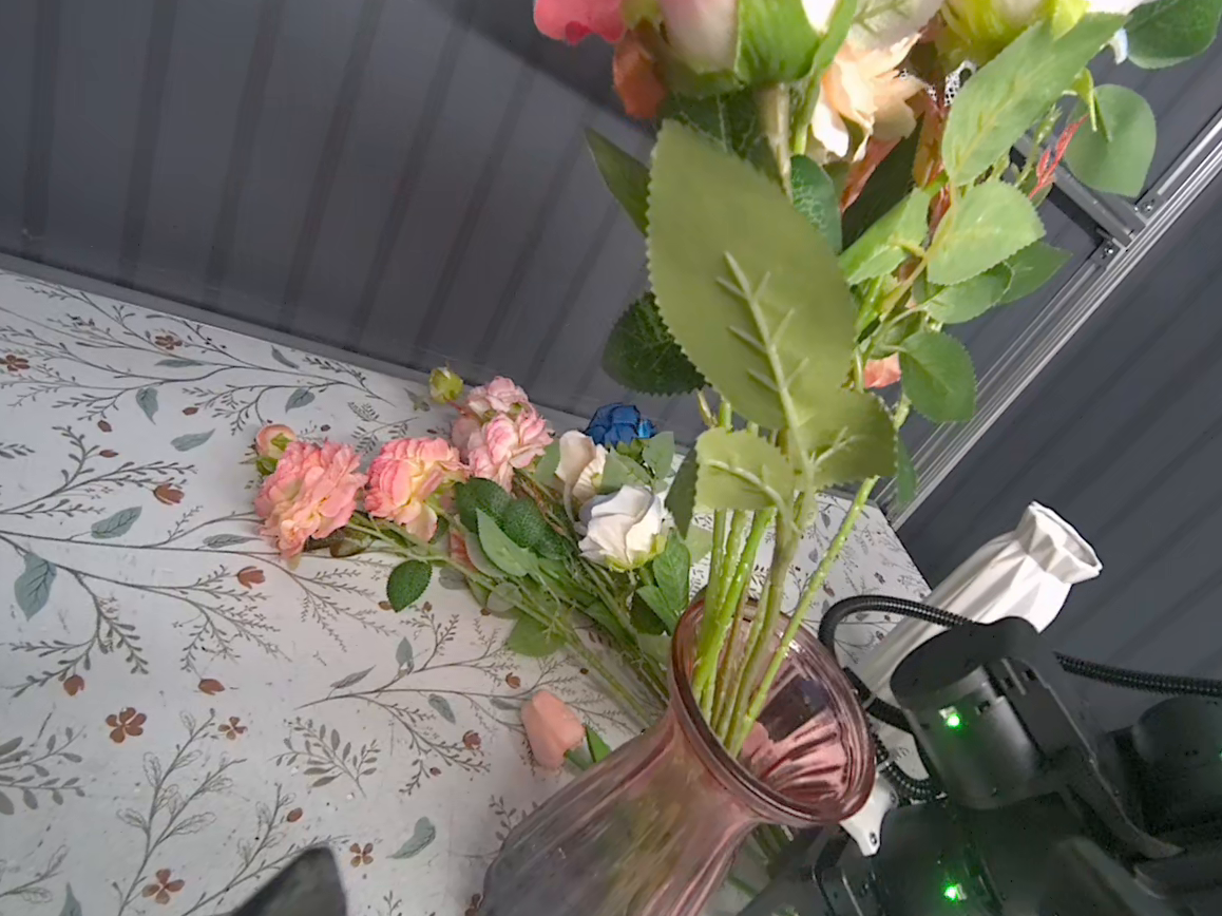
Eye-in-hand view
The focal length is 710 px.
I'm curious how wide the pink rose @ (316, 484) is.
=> 5.2 centimeters
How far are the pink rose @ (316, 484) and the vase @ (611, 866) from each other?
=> 28.1 centimeters
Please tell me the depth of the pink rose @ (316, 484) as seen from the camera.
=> 43.6 centimeters
